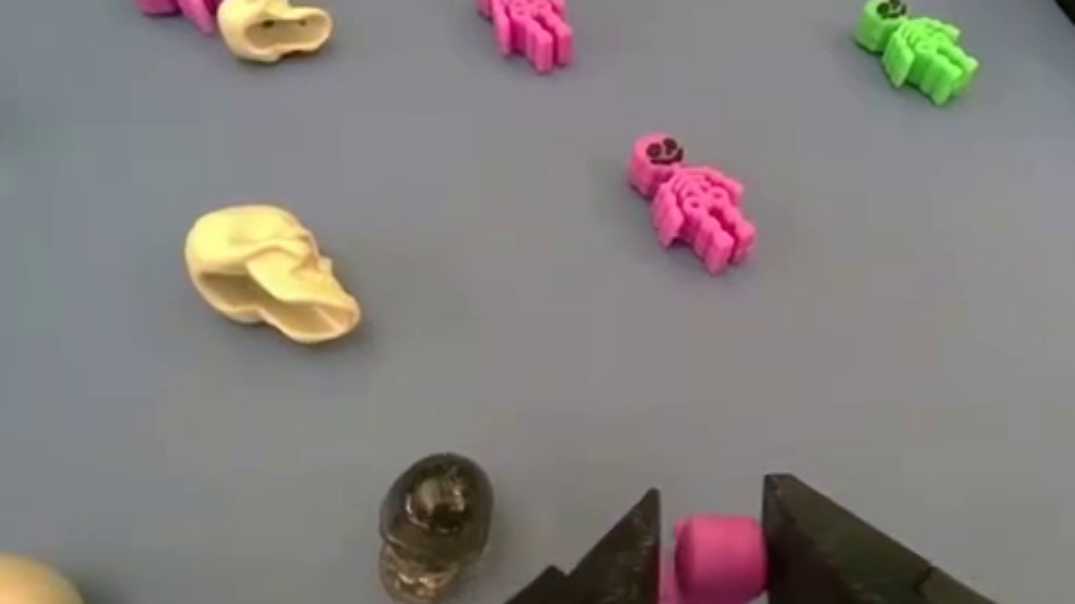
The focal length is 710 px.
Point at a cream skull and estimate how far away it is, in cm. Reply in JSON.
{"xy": [259, 268], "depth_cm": 12.9}
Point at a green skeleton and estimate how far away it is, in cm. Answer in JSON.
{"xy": [925, 60], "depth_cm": 18.5}
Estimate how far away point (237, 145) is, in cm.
16.3
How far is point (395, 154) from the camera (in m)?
0.166
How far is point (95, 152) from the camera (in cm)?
15.9
